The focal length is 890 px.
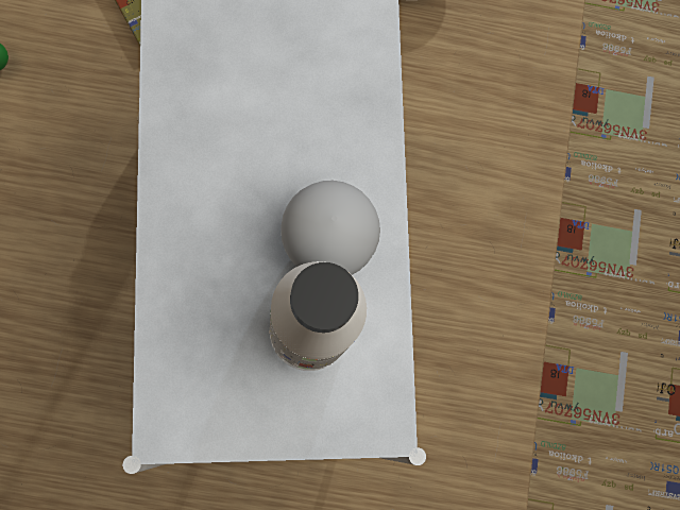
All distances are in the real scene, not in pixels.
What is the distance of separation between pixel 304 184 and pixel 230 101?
0.228ft

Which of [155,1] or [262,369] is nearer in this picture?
[262,369]

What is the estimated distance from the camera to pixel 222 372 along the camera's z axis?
1.683 ft

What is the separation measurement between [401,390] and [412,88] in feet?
2.391

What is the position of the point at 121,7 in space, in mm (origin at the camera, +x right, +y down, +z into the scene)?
(-284, -321, 1150)

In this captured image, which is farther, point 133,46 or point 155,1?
point 133,46

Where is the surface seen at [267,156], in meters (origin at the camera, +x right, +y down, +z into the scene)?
(-0.044, -0.060, 0.541)

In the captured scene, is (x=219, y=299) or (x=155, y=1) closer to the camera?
(x=219, y=299)

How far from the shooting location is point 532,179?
1.169m

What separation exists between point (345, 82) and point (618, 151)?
176.6cm

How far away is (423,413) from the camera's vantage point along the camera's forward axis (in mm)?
1095

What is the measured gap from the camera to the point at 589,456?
6.632 feet

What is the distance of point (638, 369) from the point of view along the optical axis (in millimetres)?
2072

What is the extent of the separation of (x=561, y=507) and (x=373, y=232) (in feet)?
5.514

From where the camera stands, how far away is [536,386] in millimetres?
1114

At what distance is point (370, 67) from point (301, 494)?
65.1cm

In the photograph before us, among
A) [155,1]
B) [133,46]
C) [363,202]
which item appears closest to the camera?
[363,202]

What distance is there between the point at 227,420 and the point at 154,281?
0.302 feet

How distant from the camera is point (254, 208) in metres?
0.534

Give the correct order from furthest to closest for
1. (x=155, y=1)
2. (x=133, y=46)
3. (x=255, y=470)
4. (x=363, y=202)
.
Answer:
(x=133, y=46)
(x=255, y=470)
(x=155, y=1)
(x=363, y=202)

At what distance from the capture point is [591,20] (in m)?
2.242

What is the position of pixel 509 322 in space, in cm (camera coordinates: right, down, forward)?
(21.6, 8.6, 112.8)

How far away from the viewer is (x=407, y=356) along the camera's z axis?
1.719 ft
